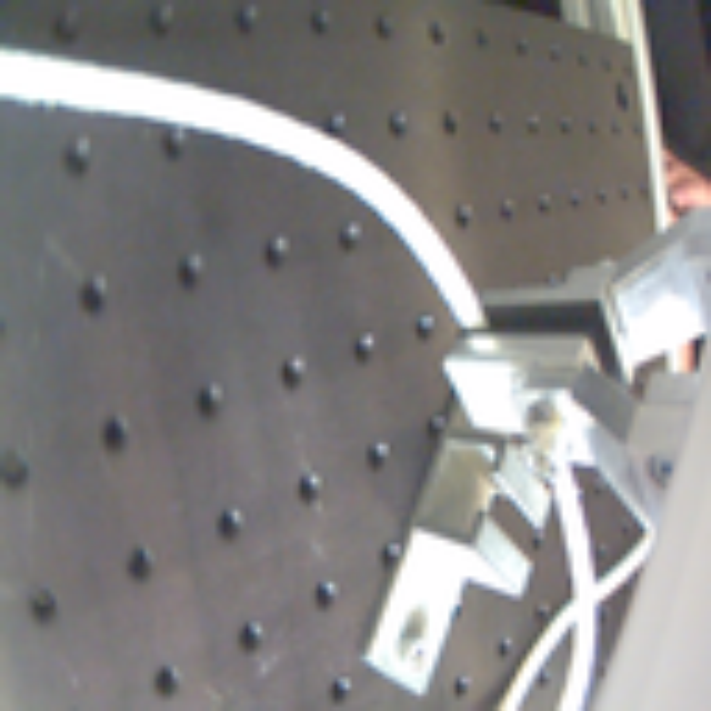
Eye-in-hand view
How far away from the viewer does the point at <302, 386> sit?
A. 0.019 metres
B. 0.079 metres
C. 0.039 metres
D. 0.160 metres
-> D. 0.160 metres
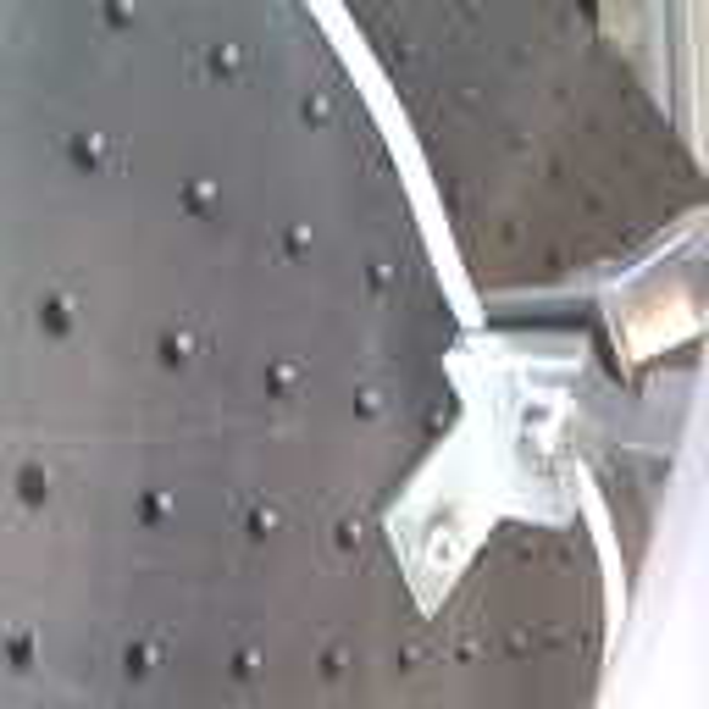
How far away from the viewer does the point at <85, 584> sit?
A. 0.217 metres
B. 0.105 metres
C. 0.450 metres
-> B. 0.105 metres
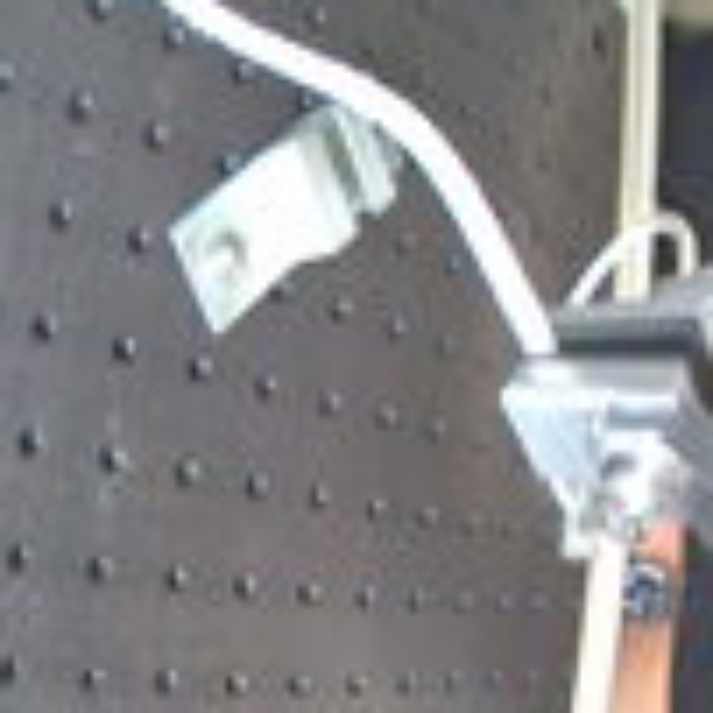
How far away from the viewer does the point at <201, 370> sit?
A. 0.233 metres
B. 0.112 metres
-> A. 0.233 metres
